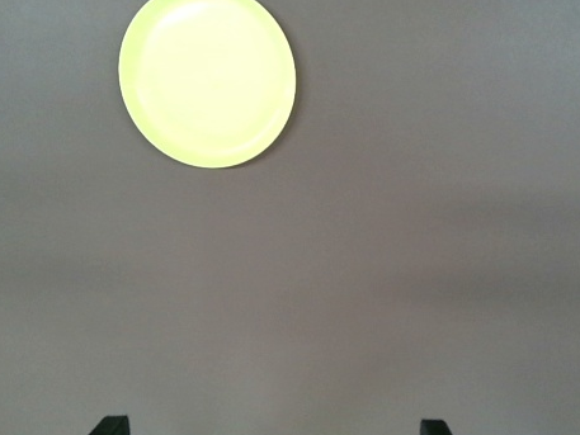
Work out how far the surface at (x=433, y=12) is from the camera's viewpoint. About 52 centimeters.
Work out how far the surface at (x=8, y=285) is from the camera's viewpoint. About 63 centimeters.
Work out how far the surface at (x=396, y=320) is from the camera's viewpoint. About 62 centimeters.
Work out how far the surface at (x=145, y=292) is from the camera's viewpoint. About 62 centimeters.
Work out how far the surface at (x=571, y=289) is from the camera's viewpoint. About 60 centimeters.
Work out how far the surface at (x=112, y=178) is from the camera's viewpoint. About 58 centimeters.
